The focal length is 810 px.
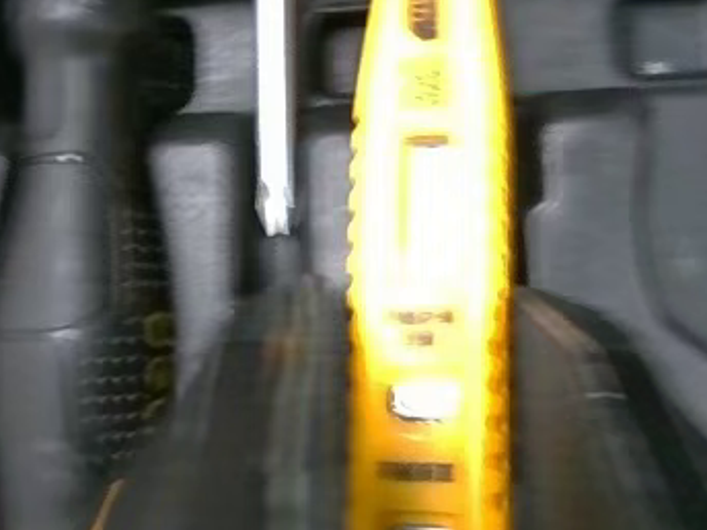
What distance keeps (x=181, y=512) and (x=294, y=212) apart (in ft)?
0.181

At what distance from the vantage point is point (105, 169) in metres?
0.105

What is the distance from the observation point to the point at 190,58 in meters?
0.118

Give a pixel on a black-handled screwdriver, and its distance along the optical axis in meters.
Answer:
(66, 276), 0.102 meters

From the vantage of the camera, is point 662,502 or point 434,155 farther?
point 434,155

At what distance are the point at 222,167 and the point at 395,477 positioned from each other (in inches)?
1.81

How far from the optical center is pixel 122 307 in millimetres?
103

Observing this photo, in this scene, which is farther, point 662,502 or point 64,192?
point 64,192

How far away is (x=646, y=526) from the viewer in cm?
6.2

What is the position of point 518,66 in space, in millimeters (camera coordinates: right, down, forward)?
(23, -27, 110)

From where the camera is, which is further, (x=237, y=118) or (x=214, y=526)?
(x=237, y=118)

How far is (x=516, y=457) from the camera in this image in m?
0.095

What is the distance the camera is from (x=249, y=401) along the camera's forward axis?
6.9 cm

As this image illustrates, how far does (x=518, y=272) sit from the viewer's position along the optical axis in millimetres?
103

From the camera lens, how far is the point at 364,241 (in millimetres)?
95

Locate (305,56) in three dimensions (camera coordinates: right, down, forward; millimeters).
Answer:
(-7, -30, 116)

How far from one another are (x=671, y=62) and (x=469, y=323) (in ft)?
0.160
